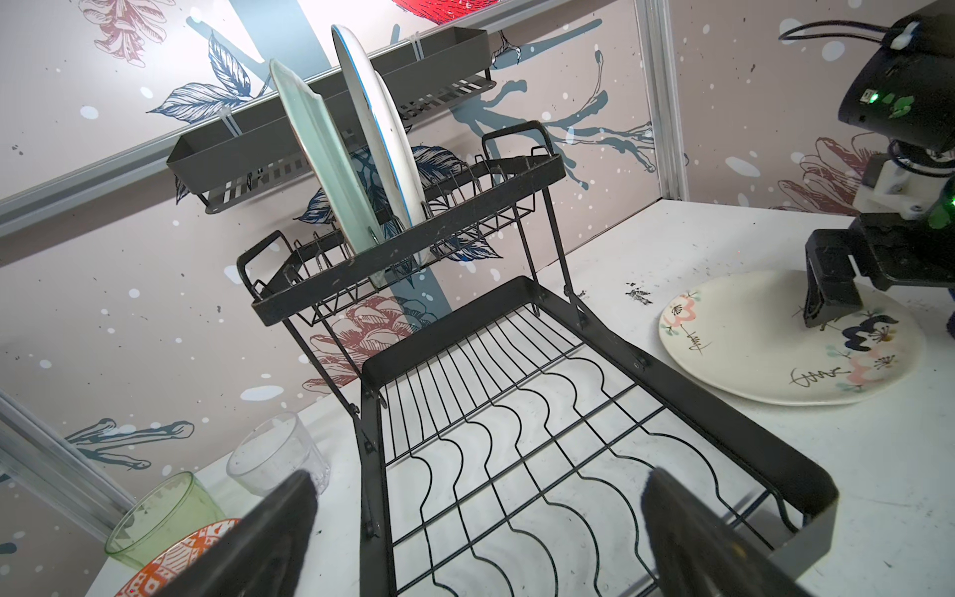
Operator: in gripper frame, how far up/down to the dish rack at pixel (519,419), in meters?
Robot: down 0.201 m
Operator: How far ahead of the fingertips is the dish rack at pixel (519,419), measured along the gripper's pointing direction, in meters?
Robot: 0.214 m
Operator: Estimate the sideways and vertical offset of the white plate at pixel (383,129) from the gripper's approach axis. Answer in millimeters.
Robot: left 60 mm, up 77 mm
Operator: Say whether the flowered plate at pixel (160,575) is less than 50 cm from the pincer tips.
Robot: yes
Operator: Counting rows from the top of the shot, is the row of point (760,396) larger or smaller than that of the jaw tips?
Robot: smaller
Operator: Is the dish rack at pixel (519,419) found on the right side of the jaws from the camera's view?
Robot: yes
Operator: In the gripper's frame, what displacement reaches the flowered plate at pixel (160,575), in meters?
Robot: left 0.277 m, down 0.257 m, forward 0.103 m
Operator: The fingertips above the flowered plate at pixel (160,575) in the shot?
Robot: yes
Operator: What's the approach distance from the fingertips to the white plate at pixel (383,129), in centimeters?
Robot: 19.2 cm
